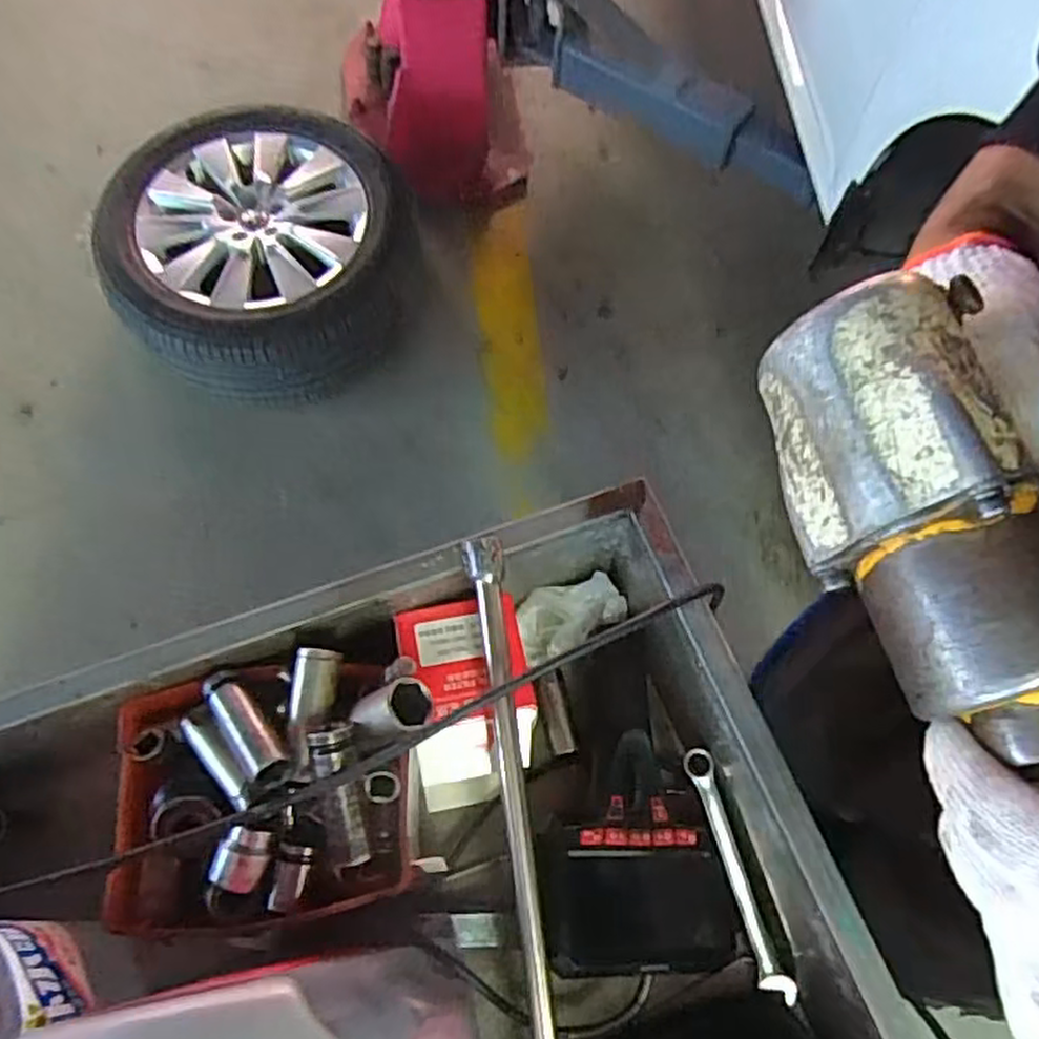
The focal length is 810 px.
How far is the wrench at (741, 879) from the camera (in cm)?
53.8
